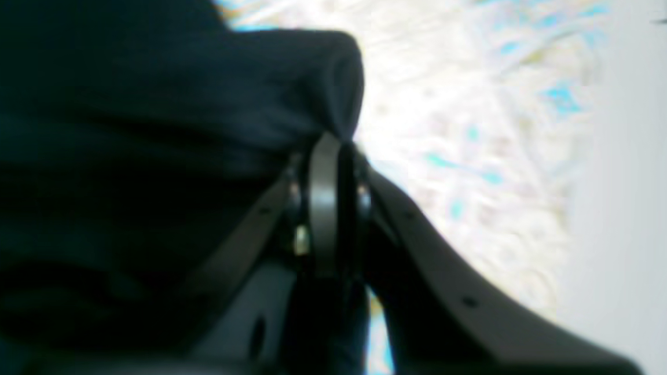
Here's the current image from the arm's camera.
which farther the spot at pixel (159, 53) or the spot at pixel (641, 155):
the spot at pixel (641, 155)
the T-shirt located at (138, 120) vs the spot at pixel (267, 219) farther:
the T-shirt located at (138, 120)
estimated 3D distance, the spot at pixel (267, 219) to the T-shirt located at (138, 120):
9 cm
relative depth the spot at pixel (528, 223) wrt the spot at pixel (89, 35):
7 cm
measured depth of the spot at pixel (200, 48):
14 cm
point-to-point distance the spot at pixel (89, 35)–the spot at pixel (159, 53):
3 cm
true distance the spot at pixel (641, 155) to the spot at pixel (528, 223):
12 cm
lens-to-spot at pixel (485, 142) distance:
19 cm
